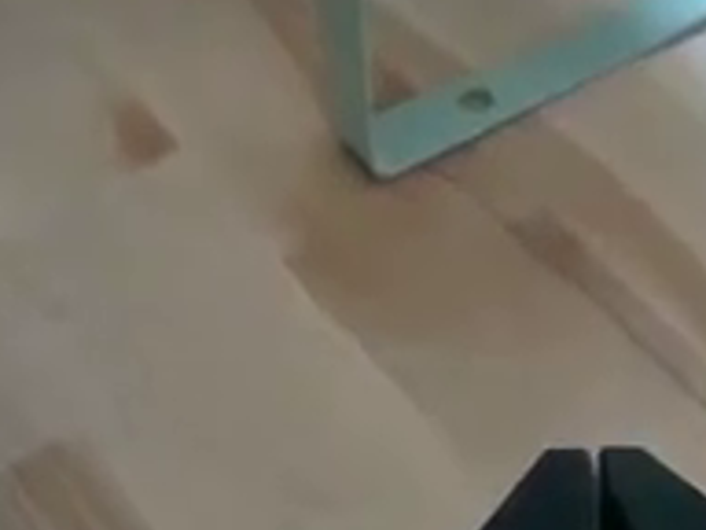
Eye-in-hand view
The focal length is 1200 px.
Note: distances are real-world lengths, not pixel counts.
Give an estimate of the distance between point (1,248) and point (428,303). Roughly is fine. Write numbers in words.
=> Seventy-six millimetres.
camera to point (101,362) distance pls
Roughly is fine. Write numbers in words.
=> Two hundred two millimetres.
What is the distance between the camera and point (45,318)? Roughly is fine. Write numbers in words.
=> Two hundred eight millimetres.
